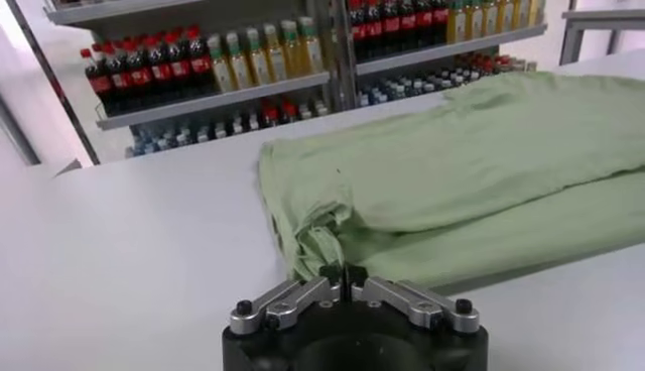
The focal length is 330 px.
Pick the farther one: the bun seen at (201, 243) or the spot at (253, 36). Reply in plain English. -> The camera can't see the bun from here.
Distance, the shirt seen at (454, 171) to the spot at (611, 39)? Reply in plain English. -> 2755 mm
